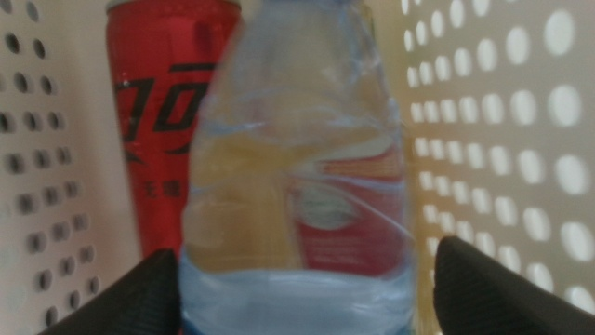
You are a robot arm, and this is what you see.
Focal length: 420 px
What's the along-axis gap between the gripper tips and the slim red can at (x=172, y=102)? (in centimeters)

Around 4.7 cm

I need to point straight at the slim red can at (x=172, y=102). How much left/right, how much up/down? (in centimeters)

4.8 cm left, 3.9 cm up

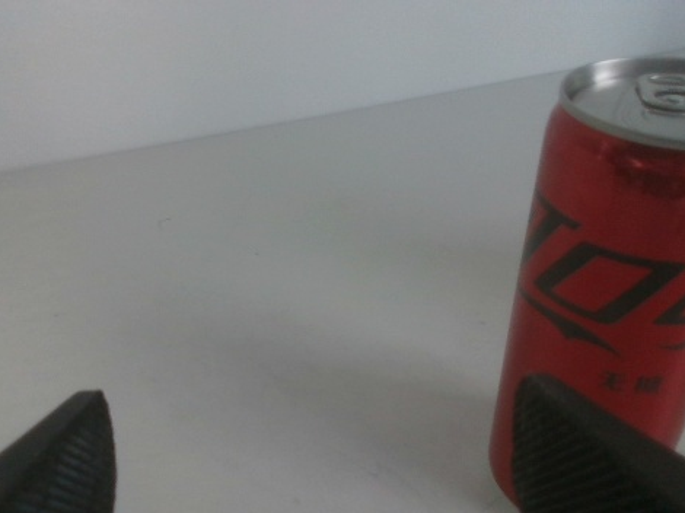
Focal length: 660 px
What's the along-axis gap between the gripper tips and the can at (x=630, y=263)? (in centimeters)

Around 4.9 cm

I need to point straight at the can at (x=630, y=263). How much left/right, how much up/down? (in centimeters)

7.7 cm right, 1.4 cm up

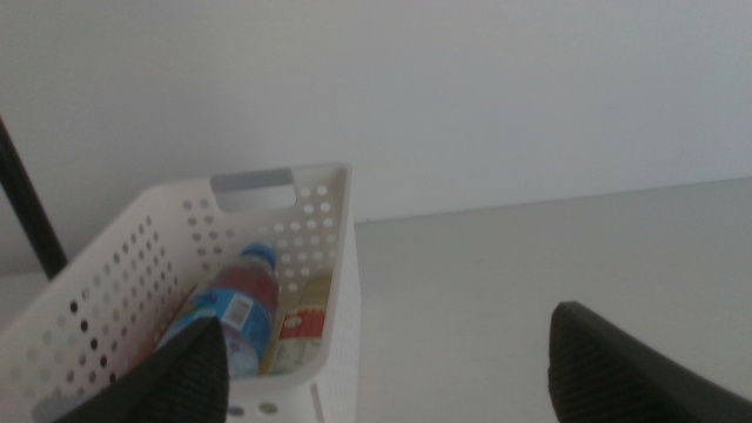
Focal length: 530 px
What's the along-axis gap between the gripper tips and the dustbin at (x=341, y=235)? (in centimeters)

Around 23.9 cm

